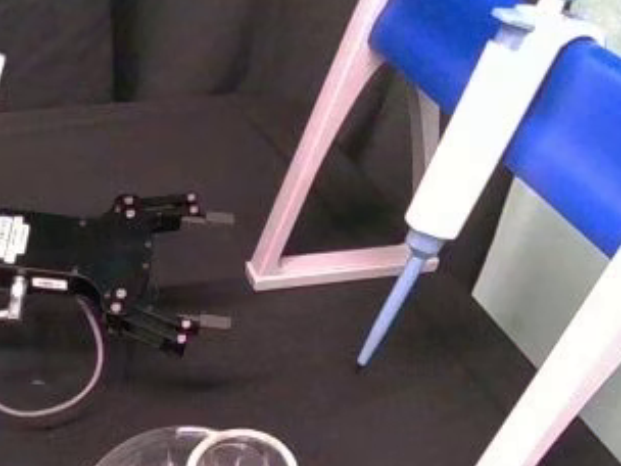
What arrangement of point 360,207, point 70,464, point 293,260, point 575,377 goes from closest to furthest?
1. point 575,377
2. point 70,464
3. point 293,260
4. point 360,207

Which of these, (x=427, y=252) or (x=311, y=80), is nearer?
(x=427, y=252)

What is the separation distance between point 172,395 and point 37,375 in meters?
0.095

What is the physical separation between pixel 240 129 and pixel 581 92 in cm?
51.9

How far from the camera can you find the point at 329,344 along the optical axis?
2.005ft

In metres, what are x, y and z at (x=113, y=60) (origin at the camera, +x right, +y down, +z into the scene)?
(-0.216, -0.190, 0.872)

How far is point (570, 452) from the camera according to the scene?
1.826 ft

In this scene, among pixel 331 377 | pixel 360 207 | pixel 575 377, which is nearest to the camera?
pixel 575 377

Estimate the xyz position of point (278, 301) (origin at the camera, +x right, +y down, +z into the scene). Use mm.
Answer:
(-26, 55, 643)

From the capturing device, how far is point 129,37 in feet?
2.840

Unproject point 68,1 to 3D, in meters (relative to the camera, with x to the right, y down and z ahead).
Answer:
(-0.245, -0.236, 0.802)

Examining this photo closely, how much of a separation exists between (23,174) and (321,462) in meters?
0.421

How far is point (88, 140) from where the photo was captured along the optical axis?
0.818 meters

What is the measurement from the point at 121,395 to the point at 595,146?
1.072 feet

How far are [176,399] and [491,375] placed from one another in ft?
0.769

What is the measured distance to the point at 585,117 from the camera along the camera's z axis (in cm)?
39.8

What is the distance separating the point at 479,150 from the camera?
425 mm

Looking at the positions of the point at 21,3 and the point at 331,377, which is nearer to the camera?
the point at 331,377

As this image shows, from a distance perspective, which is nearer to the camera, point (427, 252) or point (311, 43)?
point (427, 252)

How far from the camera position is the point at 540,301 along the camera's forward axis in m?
1.057

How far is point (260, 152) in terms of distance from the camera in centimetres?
84.1

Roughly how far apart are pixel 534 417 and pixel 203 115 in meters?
0.590

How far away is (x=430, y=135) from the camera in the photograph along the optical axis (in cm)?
63.6
